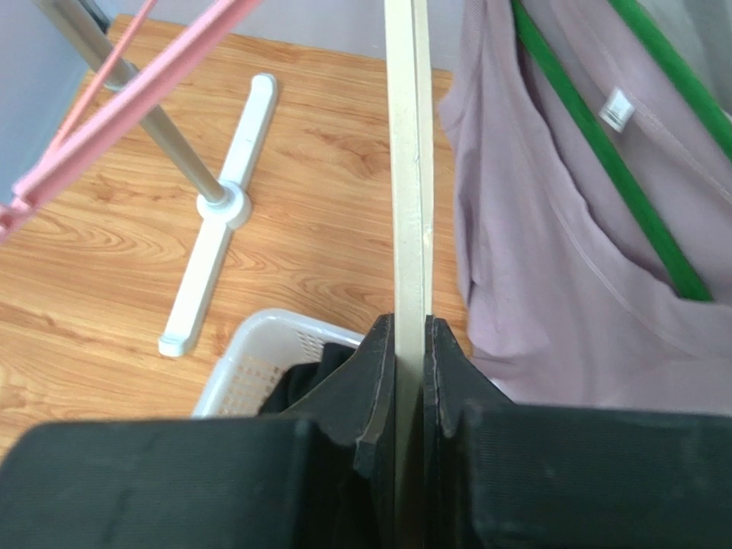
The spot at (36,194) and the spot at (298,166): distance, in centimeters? 41.2 centimeters.
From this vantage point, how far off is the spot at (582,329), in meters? 0.322 meters.
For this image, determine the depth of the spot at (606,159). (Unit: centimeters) 22.3 centimeters.
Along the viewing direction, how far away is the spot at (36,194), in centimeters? 24.5 centimeters.
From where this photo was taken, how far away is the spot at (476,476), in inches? 1.2 inches.
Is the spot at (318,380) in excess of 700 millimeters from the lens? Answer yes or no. No.
